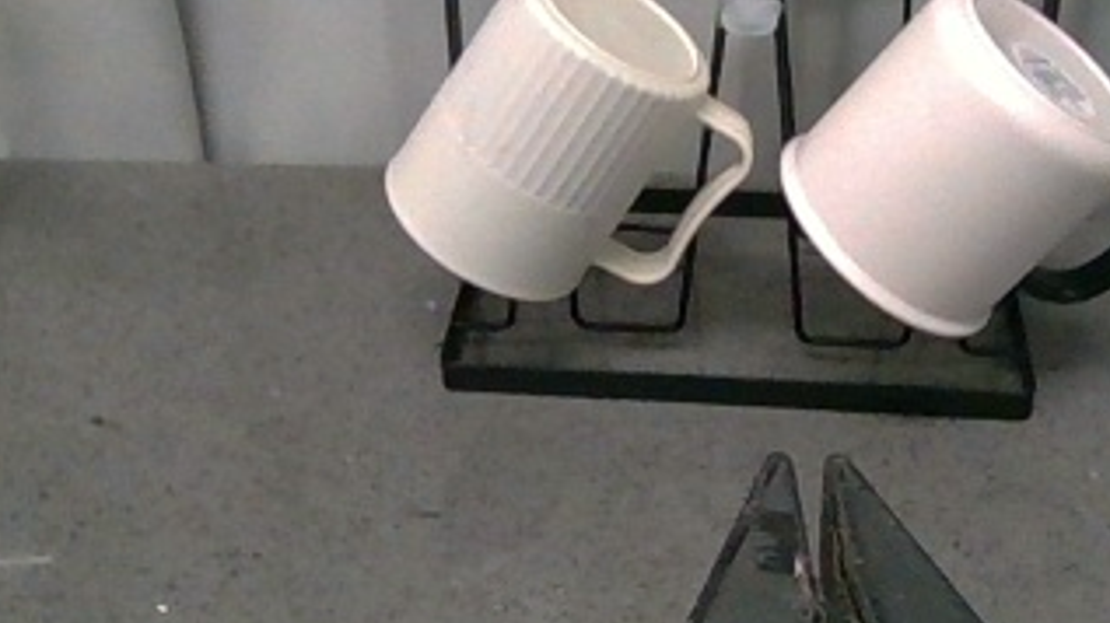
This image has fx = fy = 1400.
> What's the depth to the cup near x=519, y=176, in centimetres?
Looks like 46.1 centimetres.
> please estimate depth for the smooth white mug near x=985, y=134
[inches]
Maybe 17.0 inches.
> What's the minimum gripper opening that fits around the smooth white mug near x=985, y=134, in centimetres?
roughly 11.0 centimetres
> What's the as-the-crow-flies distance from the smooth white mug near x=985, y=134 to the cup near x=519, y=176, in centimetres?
Close to 15.0 centimetres.
